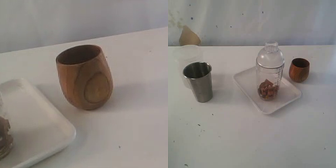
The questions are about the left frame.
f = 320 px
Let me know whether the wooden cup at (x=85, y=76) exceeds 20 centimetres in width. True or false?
False.
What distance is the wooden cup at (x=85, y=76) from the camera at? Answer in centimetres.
It's about 47.0 centimetres away.
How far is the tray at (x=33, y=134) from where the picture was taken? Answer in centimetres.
Roughly 46.9 centimetres from the viewpoint.
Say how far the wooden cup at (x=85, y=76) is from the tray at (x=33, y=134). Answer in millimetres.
112 millimetres or so.
